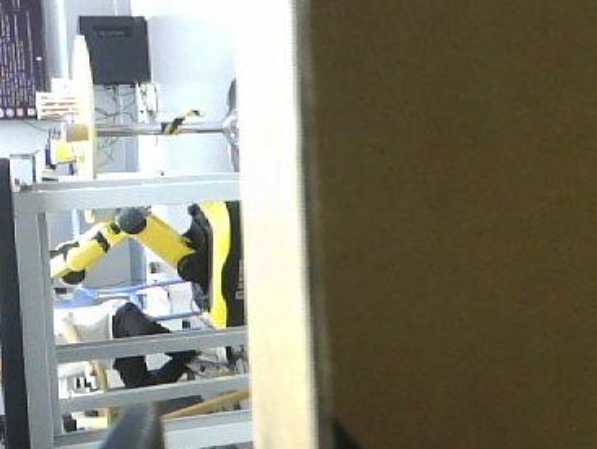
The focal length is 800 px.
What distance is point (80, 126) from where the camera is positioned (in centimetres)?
357.4

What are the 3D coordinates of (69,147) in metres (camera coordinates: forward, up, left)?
(3.552, 0.351, 1.031)

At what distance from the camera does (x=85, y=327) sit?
358.4cm

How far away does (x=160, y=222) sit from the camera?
140.19 inches

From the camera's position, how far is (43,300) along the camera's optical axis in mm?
1791

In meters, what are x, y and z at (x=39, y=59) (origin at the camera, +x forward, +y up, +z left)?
(5.346, 1.122, 1.748)

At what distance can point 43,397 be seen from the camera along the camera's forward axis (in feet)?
5.921

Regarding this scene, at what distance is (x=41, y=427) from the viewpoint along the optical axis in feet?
5.944

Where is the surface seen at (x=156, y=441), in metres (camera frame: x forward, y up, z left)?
(0.102, -0.028, 0.018)

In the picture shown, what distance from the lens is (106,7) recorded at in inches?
216.88

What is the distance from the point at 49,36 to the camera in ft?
17.607

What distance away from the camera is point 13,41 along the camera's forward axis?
527.8 cm
